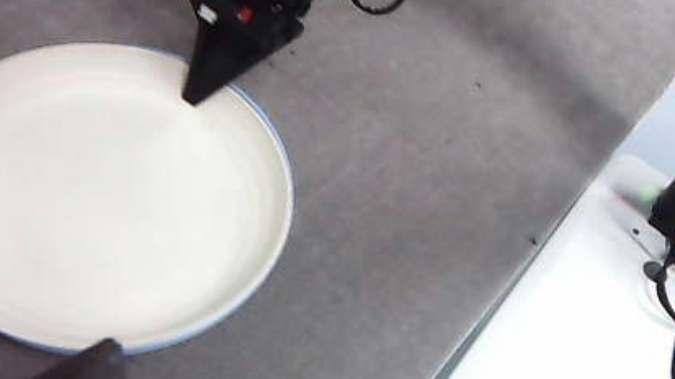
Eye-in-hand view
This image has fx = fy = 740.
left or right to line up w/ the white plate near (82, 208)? Left.
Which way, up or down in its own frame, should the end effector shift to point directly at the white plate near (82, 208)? Down.
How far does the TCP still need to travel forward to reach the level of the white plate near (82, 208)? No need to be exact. 33 cm.
